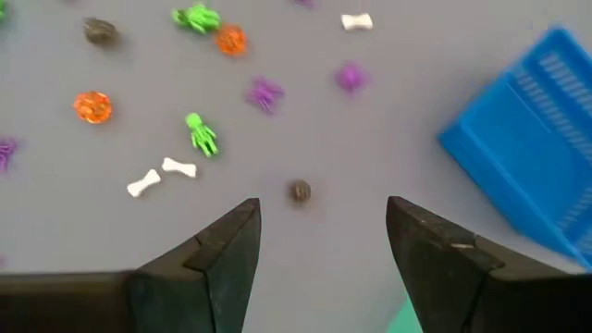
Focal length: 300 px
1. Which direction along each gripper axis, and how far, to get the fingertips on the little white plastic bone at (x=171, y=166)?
10.7 cm left, 2.5 cm down and 12.3 cm forward
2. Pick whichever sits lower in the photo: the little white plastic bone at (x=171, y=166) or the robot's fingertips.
the robot's fingertips
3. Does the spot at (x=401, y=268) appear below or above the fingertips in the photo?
below
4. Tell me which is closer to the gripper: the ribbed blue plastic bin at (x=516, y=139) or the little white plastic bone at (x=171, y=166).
the little white plastic bone
